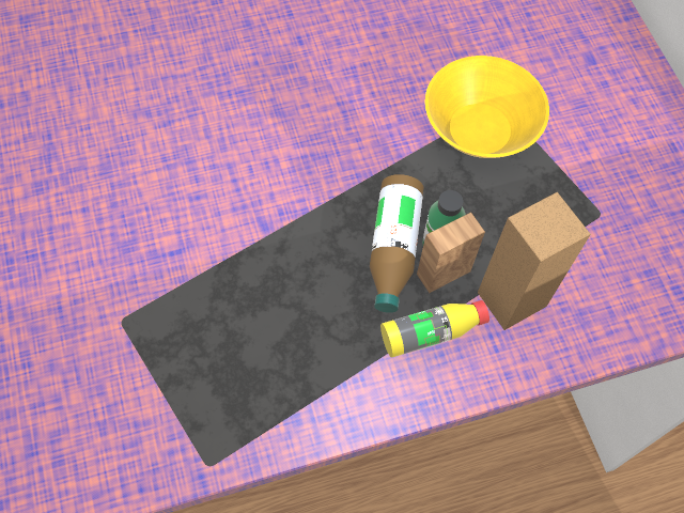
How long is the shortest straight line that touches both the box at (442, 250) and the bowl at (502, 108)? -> 0.119 m
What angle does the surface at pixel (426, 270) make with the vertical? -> 0°
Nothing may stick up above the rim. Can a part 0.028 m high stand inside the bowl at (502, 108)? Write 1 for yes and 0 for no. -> 1
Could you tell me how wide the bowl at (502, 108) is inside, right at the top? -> 0.163 m
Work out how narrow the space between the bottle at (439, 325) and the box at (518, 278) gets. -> 0.012 m
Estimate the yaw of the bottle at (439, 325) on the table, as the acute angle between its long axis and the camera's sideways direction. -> 18°
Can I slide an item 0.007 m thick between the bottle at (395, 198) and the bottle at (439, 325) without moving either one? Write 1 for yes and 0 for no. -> 1
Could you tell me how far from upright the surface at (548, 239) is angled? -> 90°
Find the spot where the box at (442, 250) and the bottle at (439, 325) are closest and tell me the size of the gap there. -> 0.031 m
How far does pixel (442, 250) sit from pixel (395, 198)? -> 0.129 m
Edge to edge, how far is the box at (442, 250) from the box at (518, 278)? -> 0.030 m
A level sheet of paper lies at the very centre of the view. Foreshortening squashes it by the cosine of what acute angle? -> 27°
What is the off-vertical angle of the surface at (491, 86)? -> 35°
